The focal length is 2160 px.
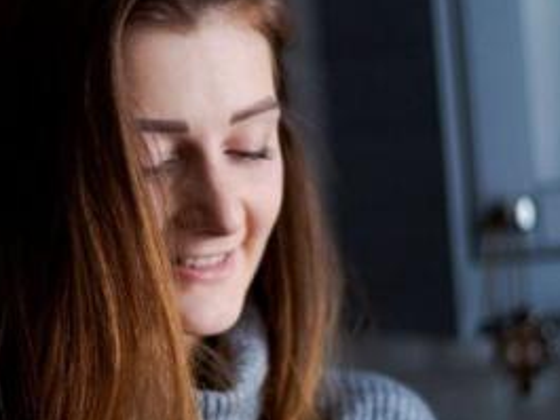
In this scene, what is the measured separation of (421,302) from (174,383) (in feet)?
2.33

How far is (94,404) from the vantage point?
1.31 metres

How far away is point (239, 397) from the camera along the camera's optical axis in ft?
4.69

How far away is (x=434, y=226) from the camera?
6.31 feet

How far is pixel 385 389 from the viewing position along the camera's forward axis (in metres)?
1.58

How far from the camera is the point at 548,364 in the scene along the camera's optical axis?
203 cm

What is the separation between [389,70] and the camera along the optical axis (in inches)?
78.3

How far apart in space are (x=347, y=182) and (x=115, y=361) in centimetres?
86

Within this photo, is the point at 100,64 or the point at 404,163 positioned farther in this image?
the point at 404,163

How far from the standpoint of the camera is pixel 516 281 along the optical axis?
1.88 meters

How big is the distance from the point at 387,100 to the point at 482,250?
21 cm

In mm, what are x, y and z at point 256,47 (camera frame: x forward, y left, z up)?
(1338, 14, 101)

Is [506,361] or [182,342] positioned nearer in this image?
[182,342]

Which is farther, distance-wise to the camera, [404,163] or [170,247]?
[404,163]

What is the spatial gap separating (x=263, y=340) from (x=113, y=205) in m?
0.25

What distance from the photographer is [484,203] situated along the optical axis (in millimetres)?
1871

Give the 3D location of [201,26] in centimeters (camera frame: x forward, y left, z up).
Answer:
(131, 5, 11)

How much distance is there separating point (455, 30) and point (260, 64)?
563mm

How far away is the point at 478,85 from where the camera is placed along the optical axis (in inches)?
73.8

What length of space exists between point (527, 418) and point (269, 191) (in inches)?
40.0

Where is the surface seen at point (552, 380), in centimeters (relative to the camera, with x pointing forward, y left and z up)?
(230, -29, -18)
